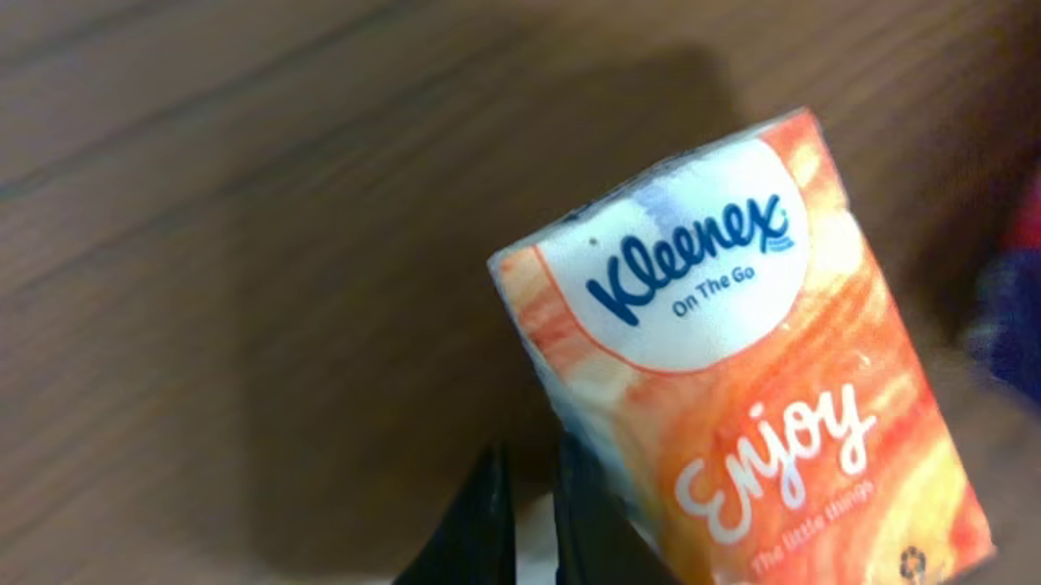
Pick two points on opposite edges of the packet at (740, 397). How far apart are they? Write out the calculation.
Actual span ≈ 5.3 cm
Edges: (599, 459), (903, 327)
Apparent span = √((903 - 599)² + (459 - 327)²) = 331 px
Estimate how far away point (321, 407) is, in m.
0.098
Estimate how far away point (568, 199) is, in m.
0.100
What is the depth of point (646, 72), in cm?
10.1
